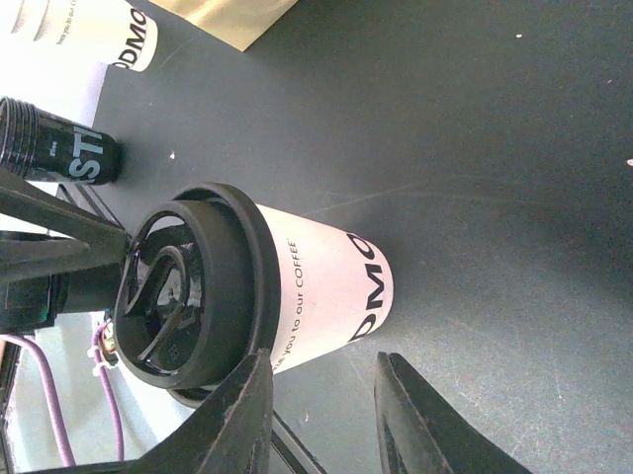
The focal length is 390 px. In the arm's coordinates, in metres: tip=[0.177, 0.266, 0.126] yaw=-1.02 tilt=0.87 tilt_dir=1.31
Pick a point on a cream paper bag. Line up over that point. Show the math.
Cream paper bag: at (238, 22)
Spot straight below the gripper: (479, 330)
Error right in the image ≈ -0.157 m
Error up in the image ≈ 0.226 m
Image right, in the arm's axes = (cos(yaw), sin(yaw)) = (cos(-1.02), sin(-1.02)) = (0.523, -0.852)
Image up, in the arm's axes = (-sin(yaw), cos(yaw)) = (0.852, 0.523)
Move = error right * image right + error up * image up = -0.157 * (0.523, -0.852) + 0.226 * (0.852, 0.523) = (0.110, 0.252) m
New position = tip + move = (0.177, 0.266) + (0.110, 0.252) = (0.287, 0.518) m
Length of the move = sqrt(0.110^2 + 0.252^2) = 0.275 m
Lined up to begin with (within 0.02 m)? 0.275 >= 0.02, so no
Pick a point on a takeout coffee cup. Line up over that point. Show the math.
Takeout coffee cup: at (109, 32)
Spot straight below the gripper: (479, 330)
Error right in the image ≈ -0.335 m
Error up in the image ≈ 0.286 m
Image right, in the arm's axes = (cos(yaw), sin(yaw)) = (cos(-1.02), sin(-1.02)) = (0.523, -0.852)
Image up, in the arm's axes = (-sin(yaw), cos(yaw)) = (0.852, 0.523)
Move = error right * image right + error up * image up = -0.335 * (0.523, -0.852) + 0.286 * (0.852, 0.523) = (0.068, 0.435) m
New position = tip + move = (0.177, 0.266) + (0.068, 0.435) = (0.245, 0.701) m
Length of the move = sqrt(0.068^2 + 0.435^2) = 0.440 m
Lined up to begin with (within 0.02 m)? 0.440 >= 0.02, so no
